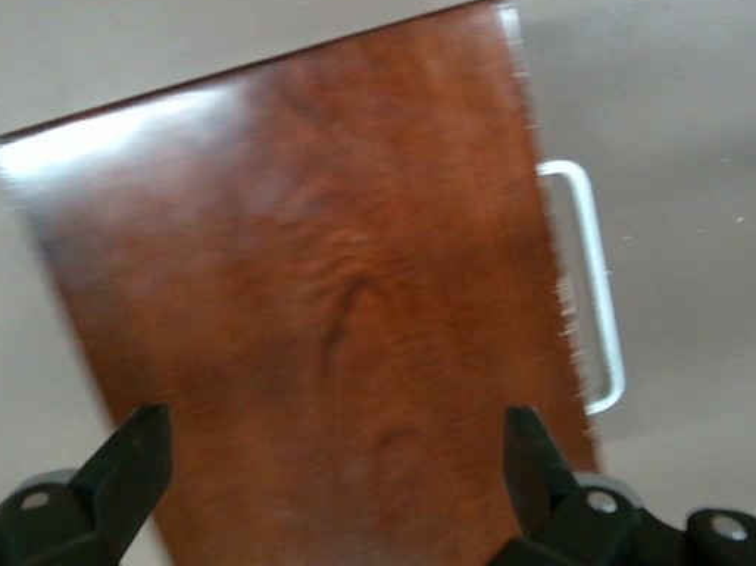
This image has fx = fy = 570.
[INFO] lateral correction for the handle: 7.0 in to the right
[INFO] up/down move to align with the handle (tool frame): 2.9 in up
